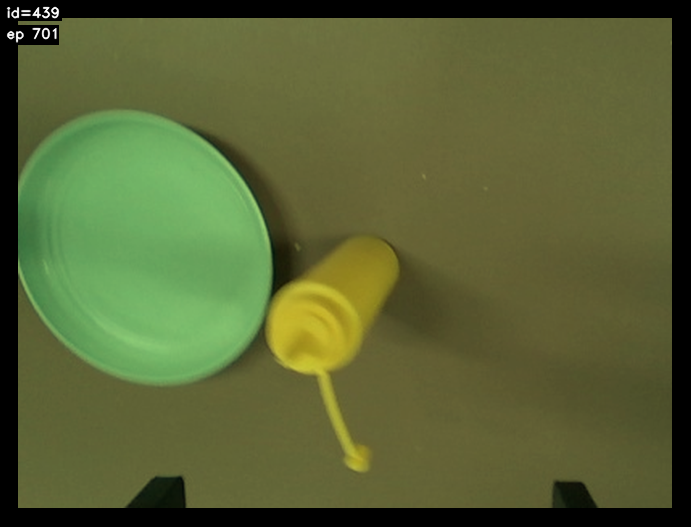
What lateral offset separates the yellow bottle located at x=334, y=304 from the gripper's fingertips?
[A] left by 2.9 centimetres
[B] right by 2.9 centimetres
[A]
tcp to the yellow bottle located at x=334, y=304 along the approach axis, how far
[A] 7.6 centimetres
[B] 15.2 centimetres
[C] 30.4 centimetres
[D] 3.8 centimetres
[B]
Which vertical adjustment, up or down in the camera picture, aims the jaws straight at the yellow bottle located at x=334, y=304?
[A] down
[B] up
[B]
